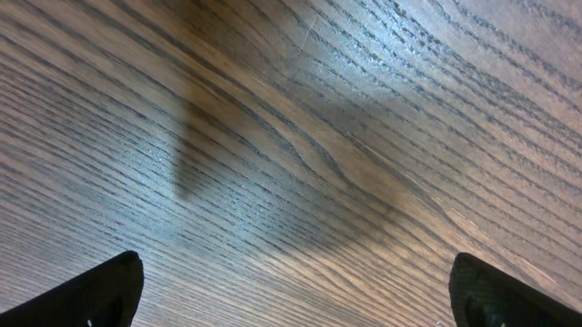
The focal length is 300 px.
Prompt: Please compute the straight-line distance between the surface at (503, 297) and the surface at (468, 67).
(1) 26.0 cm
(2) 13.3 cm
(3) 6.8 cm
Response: 3

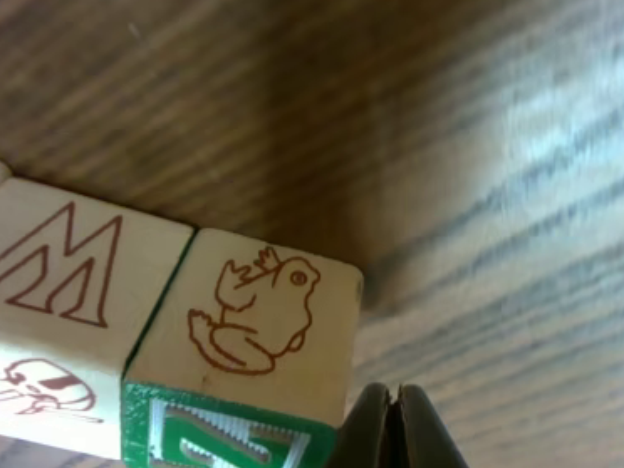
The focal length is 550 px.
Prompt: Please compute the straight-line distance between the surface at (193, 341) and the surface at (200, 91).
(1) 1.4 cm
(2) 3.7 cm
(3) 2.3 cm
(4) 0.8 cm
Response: 2

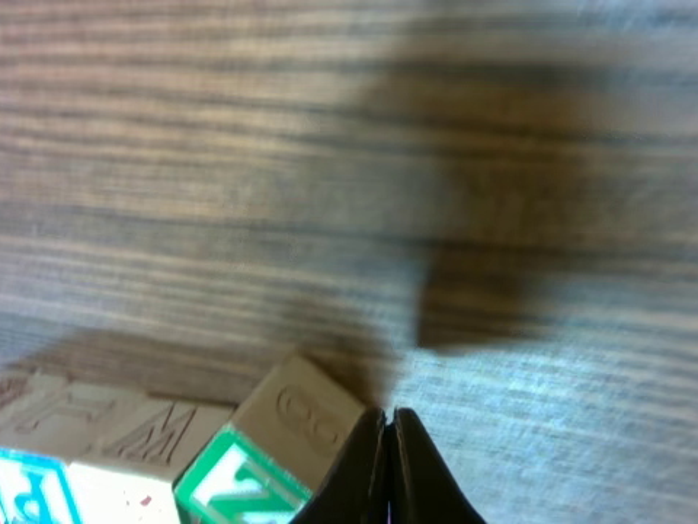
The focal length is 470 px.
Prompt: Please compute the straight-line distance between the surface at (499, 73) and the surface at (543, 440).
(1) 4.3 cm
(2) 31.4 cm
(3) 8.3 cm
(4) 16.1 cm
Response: 3

